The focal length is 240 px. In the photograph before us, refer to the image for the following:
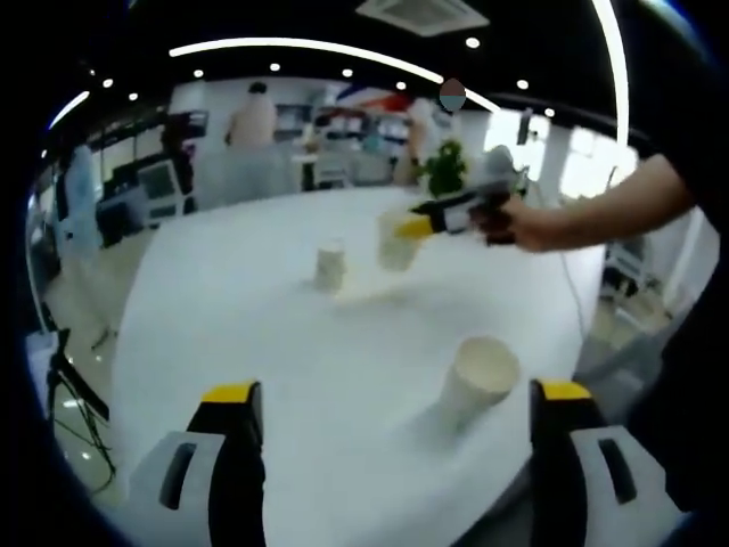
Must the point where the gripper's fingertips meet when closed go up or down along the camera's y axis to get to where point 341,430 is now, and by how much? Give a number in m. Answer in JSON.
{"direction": "down", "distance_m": 0.117}

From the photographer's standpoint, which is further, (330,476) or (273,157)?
(273,157)

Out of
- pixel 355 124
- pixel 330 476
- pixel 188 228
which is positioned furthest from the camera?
pixel 355 124

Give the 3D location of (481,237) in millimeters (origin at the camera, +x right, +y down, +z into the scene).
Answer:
(330, -154, 822)

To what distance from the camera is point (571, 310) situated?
0.490 metres

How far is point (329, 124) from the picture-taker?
418.3 centimetres

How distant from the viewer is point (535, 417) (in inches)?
2.92

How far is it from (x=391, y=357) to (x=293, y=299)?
20.6 cm

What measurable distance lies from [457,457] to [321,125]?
535.6 centimetres

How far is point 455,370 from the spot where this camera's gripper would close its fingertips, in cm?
11.2

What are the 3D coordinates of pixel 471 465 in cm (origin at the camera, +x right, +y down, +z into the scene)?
(9.2, 20.8, 20.3)

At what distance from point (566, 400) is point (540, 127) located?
19.331ft

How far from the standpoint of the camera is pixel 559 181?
3.814 meters

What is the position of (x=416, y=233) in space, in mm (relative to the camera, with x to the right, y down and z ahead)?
(36, -63, 319)

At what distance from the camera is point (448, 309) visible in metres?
0.445

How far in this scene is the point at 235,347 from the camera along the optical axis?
0.981 feet

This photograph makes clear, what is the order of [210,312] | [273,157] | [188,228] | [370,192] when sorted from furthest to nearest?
[370,192]
[273,157]
[188,228]
[210,312]

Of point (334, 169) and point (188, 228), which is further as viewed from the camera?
point (334, 169)

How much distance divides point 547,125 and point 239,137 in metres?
5.516

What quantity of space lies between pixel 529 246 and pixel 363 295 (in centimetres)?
29.8

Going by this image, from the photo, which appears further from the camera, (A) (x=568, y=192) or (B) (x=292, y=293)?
(A) (x=568, y=192)

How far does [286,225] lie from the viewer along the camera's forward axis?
0.704 metres

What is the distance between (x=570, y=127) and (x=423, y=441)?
5785 millimetres

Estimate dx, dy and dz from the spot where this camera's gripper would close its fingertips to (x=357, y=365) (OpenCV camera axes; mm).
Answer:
(-42, 65, 192)

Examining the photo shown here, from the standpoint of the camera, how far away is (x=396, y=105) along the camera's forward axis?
4.701 meters

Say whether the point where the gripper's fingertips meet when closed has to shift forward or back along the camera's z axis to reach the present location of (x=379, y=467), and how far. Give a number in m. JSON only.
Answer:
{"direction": "forward", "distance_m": 0.074}

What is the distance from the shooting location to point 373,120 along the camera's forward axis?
3.694 m
